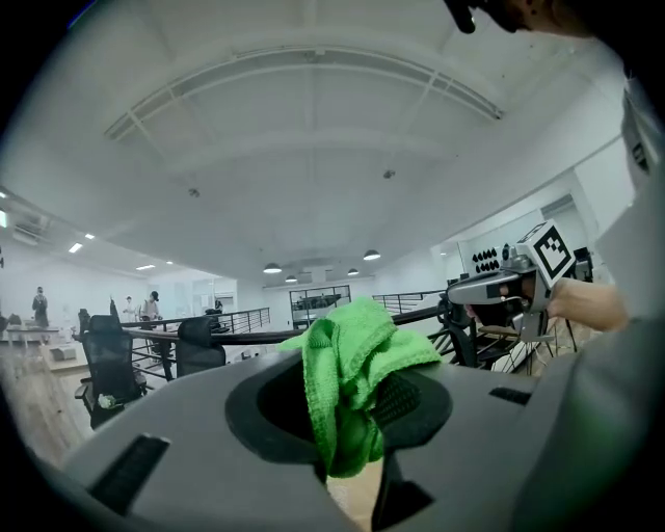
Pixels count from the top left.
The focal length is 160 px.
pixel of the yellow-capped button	can't see any yellow-capped button
pixel (319, 221) depth estimate (m)	4.00
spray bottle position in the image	can't see any spray bottle
